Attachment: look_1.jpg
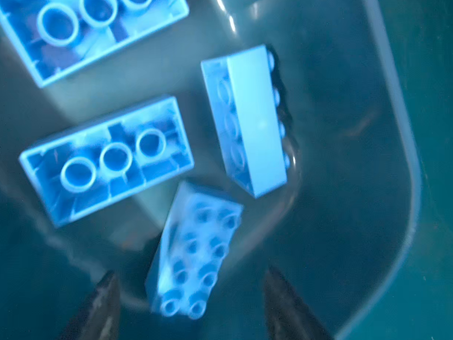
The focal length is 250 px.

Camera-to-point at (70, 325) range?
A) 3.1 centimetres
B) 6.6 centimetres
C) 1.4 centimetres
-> B
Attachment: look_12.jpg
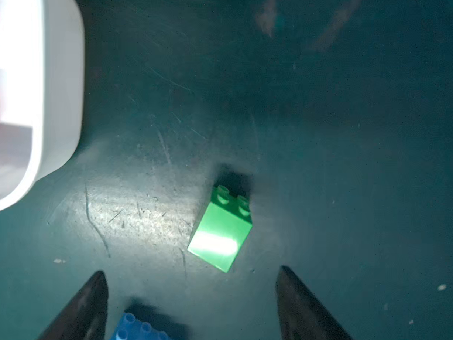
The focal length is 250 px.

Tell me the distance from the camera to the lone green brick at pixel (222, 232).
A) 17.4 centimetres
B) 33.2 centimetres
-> A
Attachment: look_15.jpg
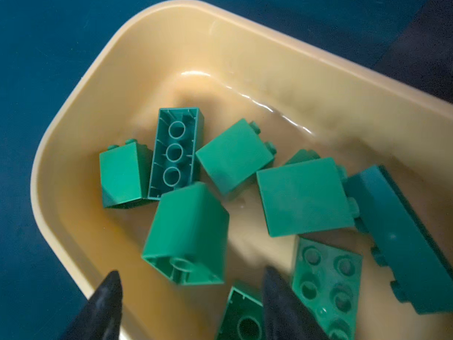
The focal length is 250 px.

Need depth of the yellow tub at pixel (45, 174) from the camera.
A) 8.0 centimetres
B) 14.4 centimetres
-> B
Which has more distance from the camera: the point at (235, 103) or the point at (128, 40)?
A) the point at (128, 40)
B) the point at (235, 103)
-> B
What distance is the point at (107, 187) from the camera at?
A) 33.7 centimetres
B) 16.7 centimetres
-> B
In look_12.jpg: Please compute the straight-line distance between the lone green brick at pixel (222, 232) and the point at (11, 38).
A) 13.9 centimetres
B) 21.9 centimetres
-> B
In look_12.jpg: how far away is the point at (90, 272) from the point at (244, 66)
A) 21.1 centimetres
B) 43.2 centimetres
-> A
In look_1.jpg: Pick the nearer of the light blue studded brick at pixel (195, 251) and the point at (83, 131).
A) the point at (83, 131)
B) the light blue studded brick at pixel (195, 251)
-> A
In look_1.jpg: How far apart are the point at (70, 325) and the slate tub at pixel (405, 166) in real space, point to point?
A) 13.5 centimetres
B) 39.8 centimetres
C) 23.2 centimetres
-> A
